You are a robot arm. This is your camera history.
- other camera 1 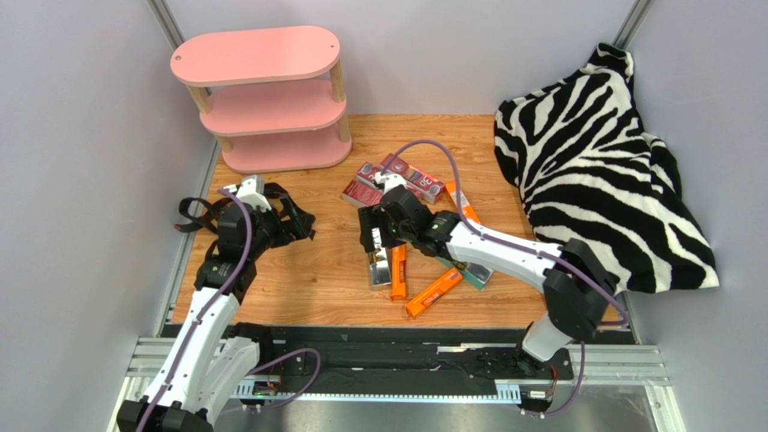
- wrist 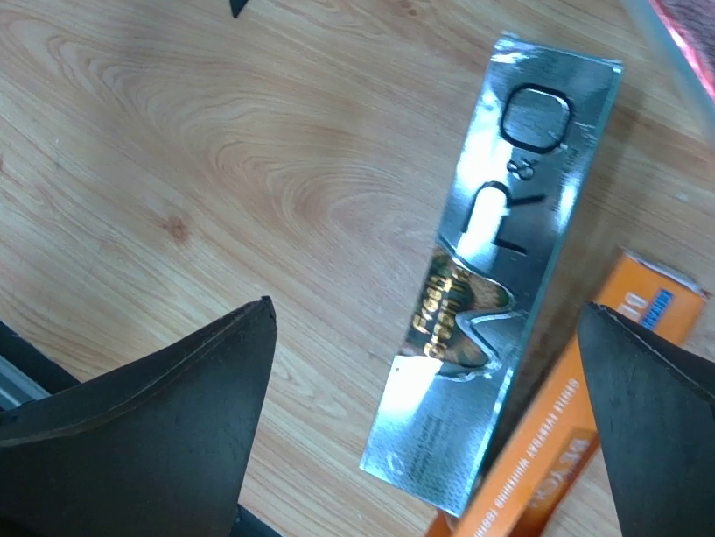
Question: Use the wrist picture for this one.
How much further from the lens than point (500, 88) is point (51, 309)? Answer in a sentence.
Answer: Point (51, 309) sits 0.16 meters further back.

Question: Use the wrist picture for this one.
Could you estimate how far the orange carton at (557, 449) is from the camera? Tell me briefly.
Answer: Estimated at 0.21 meters.

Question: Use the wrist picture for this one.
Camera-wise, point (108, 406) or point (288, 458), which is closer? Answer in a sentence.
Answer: Point (108, 406) is closer to the camera.

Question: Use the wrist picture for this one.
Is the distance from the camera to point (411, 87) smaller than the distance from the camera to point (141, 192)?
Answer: Yes

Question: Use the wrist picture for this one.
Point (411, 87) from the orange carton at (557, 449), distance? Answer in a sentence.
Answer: I'd say 0.17 meters.

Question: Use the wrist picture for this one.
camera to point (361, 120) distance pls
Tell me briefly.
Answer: 0.27 meters from the camera.

